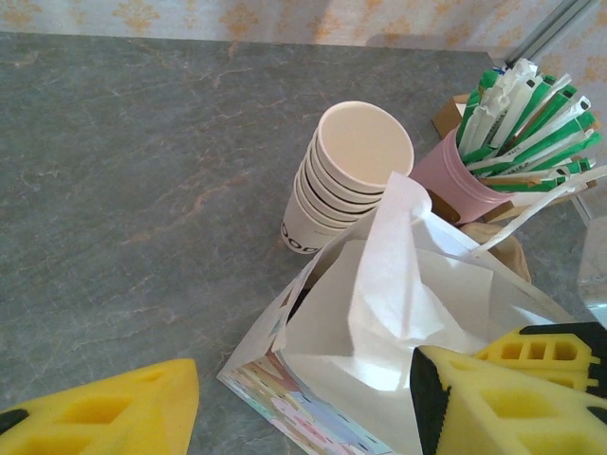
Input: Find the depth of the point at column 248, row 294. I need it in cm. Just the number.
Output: 43.5
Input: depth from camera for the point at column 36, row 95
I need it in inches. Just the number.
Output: 18.0
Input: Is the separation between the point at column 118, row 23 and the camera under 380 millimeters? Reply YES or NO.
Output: NO
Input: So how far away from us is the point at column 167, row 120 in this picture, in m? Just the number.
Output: 0.496
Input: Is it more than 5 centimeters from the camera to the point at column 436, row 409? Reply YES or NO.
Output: YES
